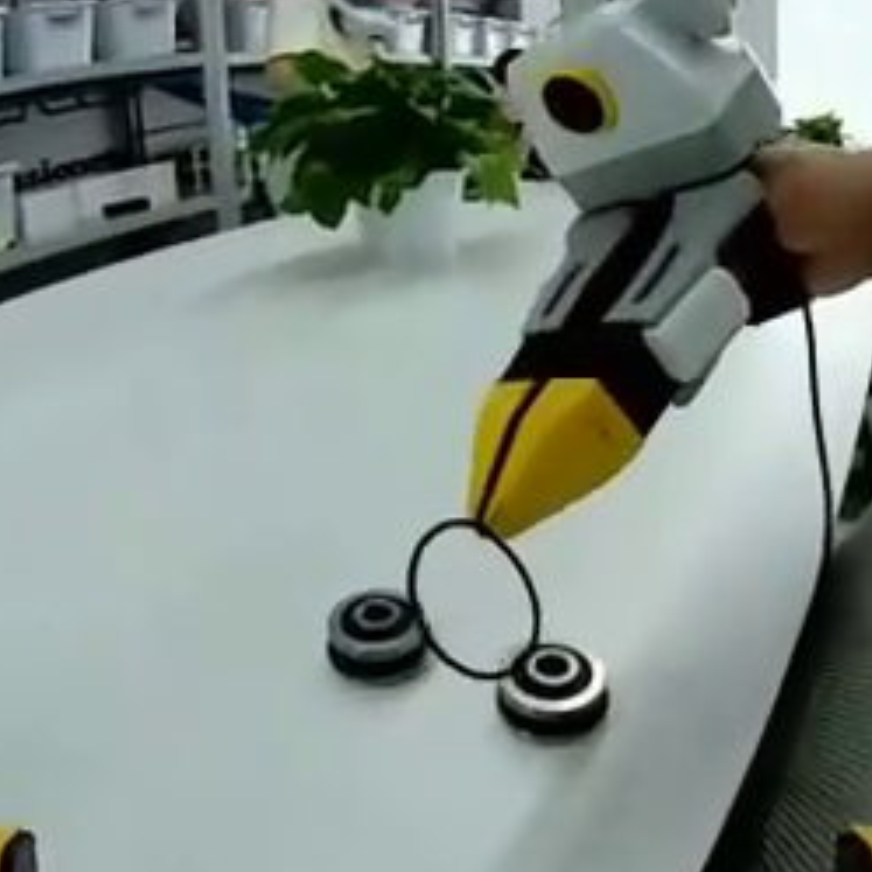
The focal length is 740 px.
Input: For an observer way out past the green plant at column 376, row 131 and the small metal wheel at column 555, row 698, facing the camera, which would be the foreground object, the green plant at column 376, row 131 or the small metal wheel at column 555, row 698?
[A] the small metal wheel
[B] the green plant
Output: B
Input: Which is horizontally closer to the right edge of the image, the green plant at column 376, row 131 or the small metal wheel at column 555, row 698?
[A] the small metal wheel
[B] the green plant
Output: A
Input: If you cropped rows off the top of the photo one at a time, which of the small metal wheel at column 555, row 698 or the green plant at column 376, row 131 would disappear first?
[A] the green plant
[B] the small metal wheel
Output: A
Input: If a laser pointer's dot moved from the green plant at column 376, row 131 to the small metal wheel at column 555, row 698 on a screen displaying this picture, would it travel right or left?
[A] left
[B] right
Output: B
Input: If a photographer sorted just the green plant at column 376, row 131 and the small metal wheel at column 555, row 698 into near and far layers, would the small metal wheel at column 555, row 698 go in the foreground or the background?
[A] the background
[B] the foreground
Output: B
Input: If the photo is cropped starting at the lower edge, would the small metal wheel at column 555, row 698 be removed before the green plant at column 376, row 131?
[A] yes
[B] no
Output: A
